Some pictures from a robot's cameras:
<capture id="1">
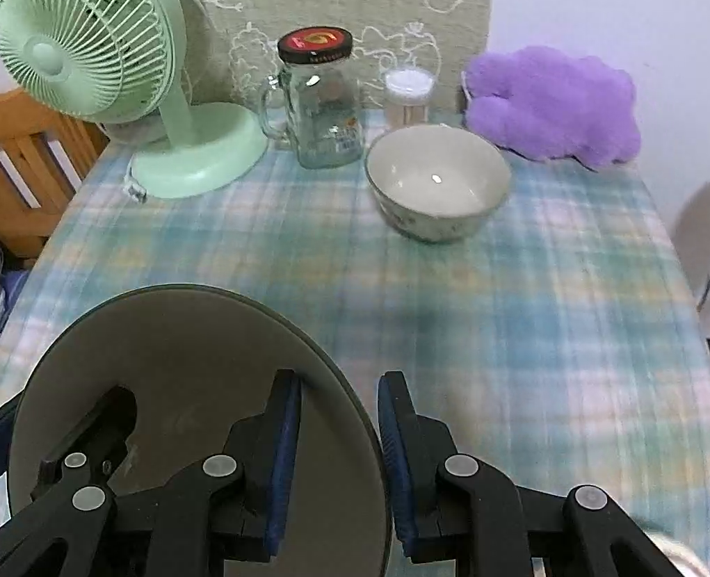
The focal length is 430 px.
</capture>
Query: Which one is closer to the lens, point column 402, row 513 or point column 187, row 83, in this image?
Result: point column 402, row 513
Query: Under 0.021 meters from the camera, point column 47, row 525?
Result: nope
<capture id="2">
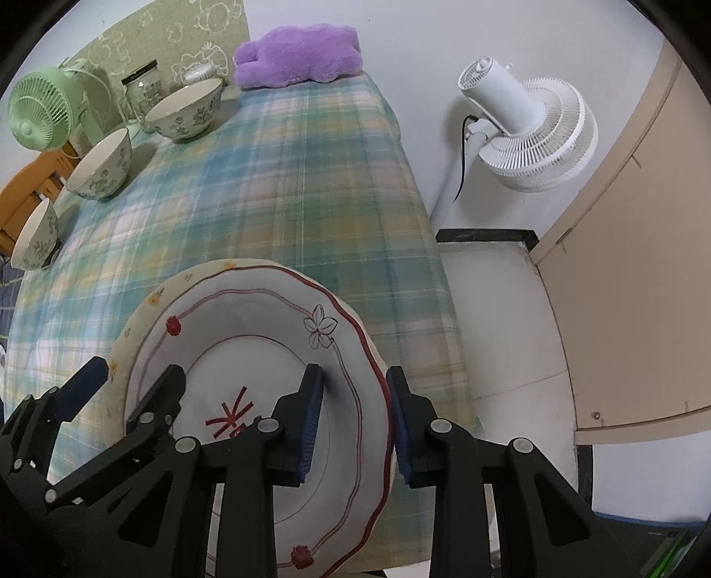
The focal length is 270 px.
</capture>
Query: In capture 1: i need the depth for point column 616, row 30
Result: around 0.383 meters
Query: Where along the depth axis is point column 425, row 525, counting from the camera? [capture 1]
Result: around 0.068 meters
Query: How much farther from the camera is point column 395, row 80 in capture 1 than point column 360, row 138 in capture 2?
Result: 0.143 meters
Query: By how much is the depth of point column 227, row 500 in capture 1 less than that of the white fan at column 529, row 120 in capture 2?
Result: 0.263 meters
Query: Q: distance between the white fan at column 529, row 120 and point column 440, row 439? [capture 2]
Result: around 0.541 meters
